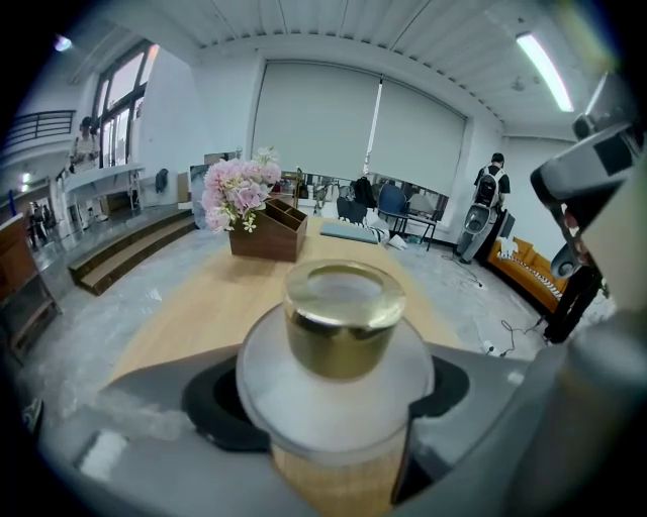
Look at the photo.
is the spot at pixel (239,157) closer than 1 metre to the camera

No

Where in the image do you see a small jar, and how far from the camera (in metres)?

(339,332), 0.046 metres

